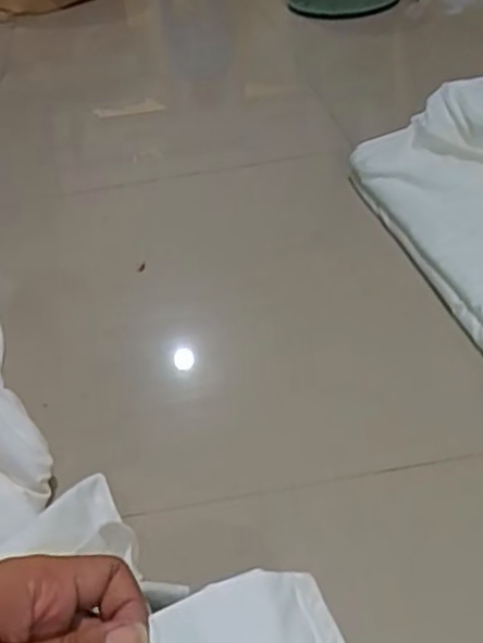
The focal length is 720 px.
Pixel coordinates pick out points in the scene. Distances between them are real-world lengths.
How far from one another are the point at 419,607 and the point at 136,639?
0.353m

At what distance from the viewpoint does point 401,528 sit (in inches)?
24.81

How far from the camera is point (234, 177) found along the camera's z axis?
113.1 cm

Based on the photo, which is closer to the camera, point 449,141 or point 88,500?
point 88,500

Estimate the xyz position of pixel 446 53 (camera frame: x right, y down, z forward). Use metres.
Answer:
(0.479, -0.627, 1.695)

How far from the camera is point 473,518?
62.2 centimetres

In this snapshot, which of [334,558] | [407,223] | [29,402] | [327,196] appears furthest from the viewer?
[327,196]

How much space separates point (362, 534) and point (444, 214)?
443 mm

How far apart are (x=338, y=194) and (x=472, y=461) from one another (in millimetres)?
516

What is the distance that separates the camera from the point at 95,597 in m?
0.327

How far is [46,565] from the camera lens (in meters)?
0.320

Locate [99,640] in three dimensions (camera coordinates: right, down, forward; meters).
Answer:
(-0.059, 0.132, 0.304)

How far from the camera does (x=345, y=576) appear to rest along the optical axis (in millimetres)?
611

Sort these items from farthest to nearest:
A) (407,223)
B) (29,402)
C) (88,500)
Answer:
1. (407,223)
2. (29,402)
3. (88,500)

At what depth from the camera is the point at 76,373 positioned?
0.796 meters

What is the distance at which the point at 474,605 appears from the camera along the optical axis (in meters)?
0.578

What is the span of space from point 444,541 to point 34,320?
51.5 centimetres

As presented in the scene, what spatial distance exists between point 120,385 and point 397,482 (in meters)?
0.309

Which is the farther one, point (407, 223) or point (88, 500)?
point (407, 223)

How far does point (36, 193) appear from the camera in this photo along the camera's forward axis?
112.9 cm

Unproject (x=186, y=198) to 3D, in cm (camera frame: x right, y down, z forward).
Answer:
(-8.7, -19.4, 112.8)

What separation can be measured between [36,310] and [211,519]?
36.9cm

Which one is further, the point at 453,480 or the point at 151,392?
the point at 151,392
